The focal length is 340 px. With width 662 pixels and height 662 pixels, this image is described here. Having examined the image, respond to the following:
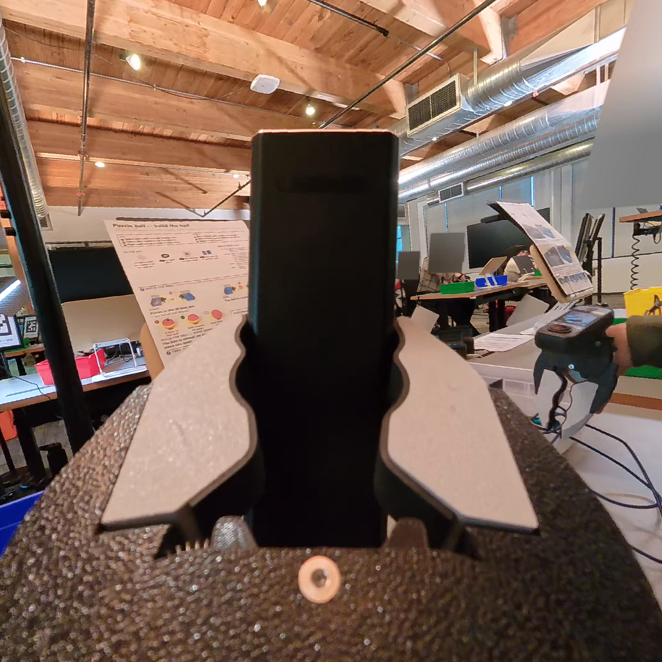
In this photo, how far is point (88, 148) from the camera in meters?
4.615

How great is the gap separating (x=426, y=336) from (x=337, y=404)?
0.122 ft

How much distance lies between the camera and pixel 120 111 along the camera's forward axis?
378.0 cm

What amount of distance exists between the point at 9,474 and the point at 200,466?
309.9 cm

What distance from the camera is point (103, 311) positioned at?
1.527 m

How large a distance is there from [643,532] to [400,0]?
3712mm

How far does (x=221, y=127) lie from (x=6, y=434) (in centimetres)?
408.1

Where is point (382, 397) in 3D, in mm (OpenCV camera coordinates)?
(18, 23, 114)

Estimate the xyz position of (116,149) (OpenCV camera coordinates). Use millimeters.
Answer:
(-2991, -2502, 4795)

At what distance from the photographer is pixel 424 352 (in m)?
0.103

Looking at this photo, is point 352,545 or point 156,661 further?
point 352,545

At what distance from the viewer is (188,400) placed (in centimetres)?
8.4

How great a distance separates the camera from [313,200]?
0.109 meters

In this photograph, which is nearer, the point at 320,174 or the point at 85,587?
the point at 85,587

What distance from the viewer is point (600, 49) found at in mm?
2964

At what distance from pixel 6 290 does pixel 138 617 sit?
1.804 meters

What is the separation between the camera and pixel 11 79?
245.2cm

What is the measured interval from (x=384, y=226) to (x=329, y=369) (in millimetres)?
49

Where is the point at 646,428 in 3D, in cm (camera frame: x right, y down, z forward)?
(52.6, 16.4, 57.2)

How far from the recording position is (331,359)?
0.113 meters

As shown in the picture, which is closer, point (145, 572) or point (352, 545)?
point (145, 572)
